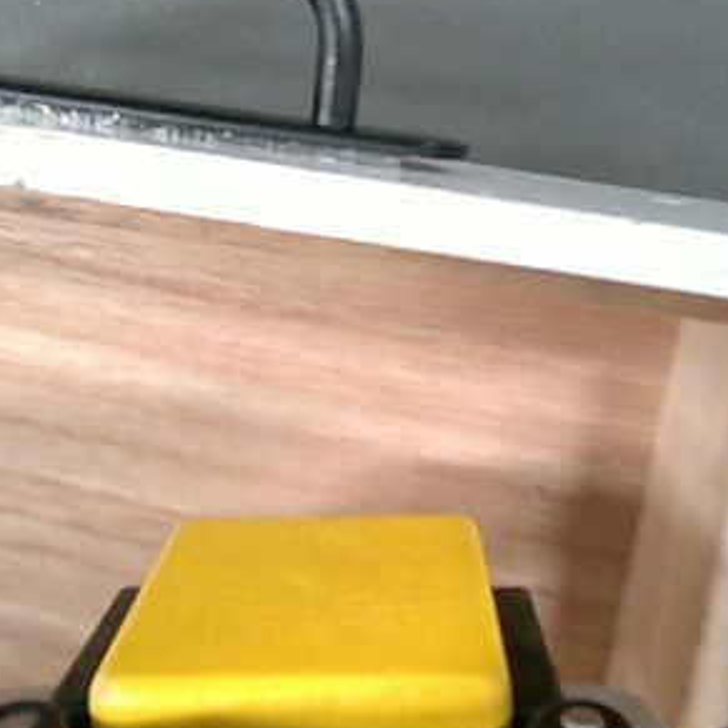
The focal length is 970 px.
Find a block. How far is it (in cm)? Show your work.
Pixel: (301, 691)
Opposite edges: (91, 710), (509, 710)
Size in the image = 509 - 91 = 418 px
Real size ≈ 4.9 cm
Distance = focal length * real size / size in the image = 970 * 4.9 / 418 = 11.4 cm
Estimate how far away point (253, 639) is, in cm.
12.0
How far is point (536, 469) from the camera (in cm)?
20.4
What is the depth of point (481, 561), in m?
0.141
